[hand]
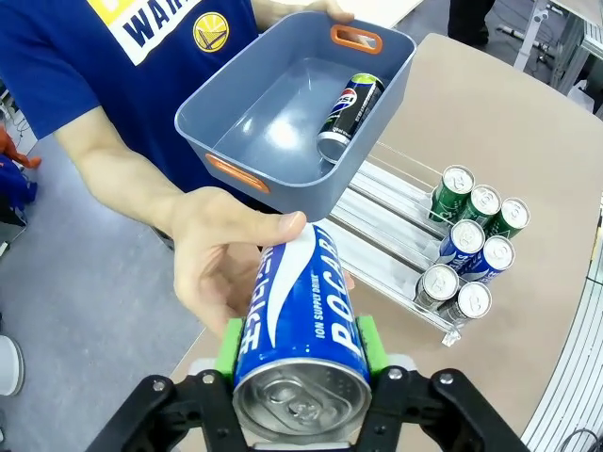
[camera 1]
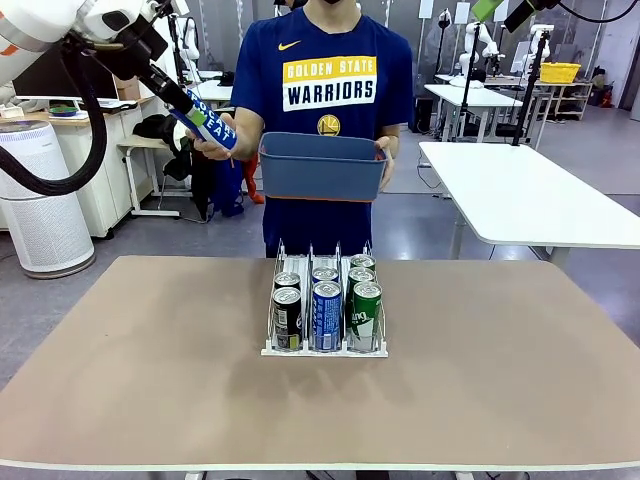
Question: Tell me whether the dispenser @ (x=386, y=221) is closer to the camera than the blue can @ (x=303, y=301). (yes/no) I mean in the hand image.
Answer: No.

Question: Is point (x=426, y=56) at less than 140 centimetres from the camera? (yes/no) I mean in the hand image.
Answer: Yes.

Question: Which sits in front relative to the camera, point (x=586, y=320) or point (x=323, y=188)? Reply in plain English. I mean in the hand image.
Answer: Point (x=323, y=188), I think.

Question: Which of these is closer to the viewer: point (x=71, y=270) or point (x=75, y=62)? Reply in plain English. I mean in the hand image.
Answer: Point (x=75, y=62) is closer.

